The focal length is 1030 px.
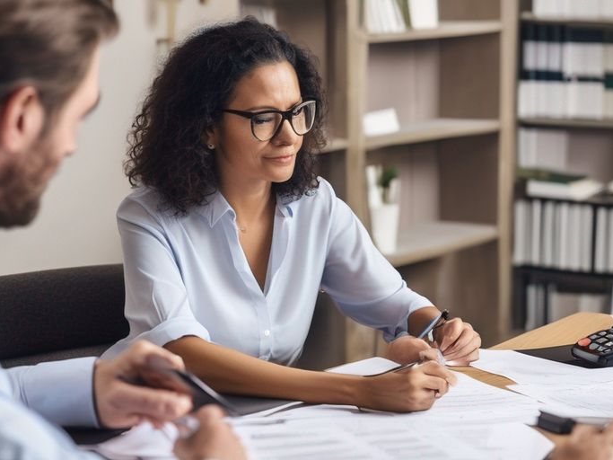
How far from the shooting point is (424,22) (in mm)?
3769

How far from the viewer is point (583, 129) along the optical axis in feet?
13.7

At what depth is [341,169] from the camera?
3426 mm

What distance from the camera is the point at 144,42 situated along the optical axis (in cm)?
297

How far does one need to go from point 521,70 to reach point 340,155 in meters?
1.08

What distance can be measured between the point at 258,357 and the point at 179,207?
324 millimetres

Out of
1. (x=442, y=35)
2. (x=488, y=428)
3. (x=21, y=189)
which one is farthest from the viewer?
(x=442, y=35)

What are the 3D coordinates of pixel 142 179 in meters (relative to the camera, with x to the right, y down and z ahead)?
(-0.32, -0.10, 2.02)

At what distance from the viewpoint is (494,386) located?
1654 millimetres

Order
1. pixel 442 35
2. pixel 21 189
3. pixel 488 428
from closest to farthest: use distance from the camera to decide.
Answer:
pixel 21 189 < pixel 488 428 < pixel 442 35

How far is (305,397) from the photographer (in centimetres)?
158

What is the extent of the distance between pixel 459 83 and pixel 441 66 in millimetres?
112

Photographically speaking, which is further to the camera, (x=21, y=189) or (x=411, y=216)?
(x=411, y=216)

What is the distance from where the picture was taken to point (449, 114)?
420 centimetres

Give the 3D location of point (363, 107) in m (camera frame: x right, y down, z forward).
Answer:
(0.19, -0.41, 3.43)

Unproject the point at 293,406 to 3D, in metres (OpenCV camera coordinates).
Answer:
(-0.02, 0.27, 1.56)

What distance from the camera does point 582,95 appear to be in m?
3.97

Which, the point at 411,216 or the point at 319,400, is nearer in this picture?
the point at 319,400

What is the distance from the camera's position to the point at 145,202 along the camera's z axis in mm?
1920

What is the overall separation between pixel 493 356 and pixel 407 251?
6.18 ft

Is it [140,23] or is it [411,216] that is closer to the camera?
[140,23]

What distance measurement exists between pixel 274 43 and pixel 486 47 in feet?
7.15

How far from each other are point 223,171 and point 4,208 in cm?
101
